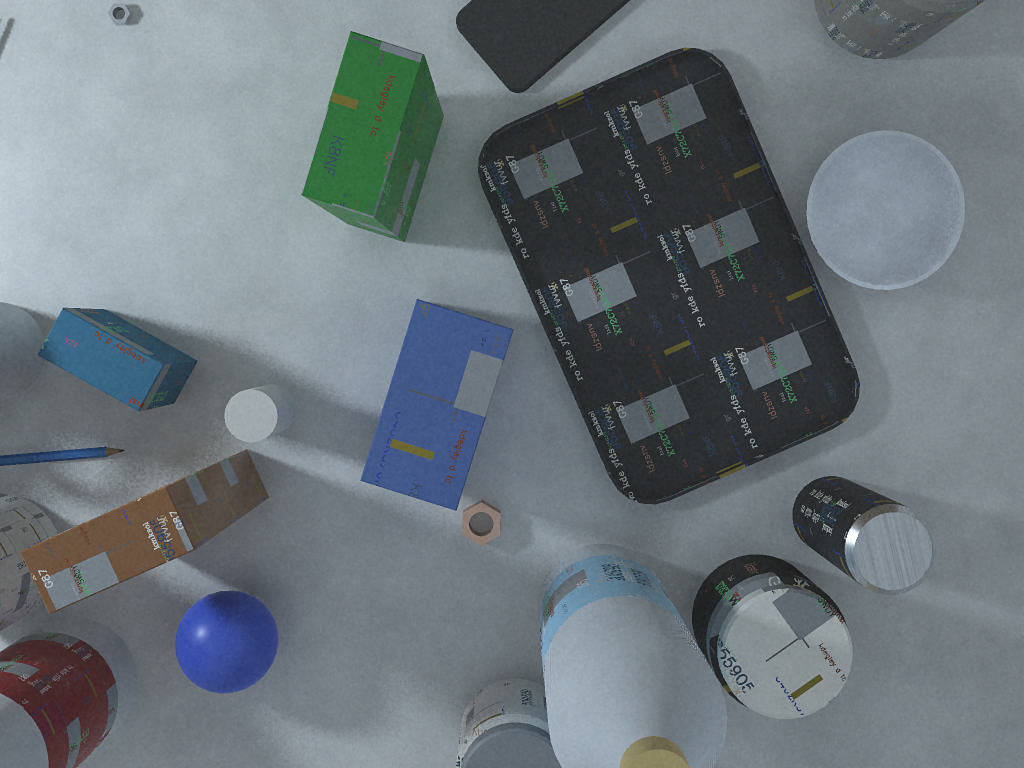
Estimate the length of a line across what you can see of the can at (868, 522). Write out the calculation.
Real size ≈ 5.1 cm
Endpoints: (844, 572), (882, 496)
Apparent size = √((882 − 844)² + (572 − 496)²) = 85 px
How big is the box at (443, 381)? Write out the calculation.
Real size ≈ 11.8 cm
Endpoints: (407, 495), (465, 314)
Apparent size = √((465 − 407)² + (495 − 314)²) = 190 px
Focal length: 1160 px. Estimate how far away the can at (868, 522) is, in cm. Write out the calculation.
Distance from the camera = focal length × real size / apparent size = 1160 × 5.1 / 85 = 69.6 cm
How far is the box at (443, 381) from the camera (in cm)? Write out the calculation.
Distance from the camera = focal length × real size / apparent size = 1160 × 11.8 / 190 = 72.0 cm
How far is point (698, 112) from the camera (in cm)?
78.2
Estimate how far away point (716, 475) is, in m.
0.789
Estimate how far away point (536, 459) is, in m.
0.797
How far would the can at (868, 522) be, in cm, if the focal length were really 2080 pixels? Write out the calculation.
Distance from the camera = focal length × real size / apparent size = 2080 × 5.1 / 85 = 124.8 cm
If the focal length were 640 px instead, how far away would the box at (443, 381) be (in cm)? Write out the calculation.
Distance from the camera = focal length × real size / apparent size = 640 × 11.8 / 190 = 39.7 cm
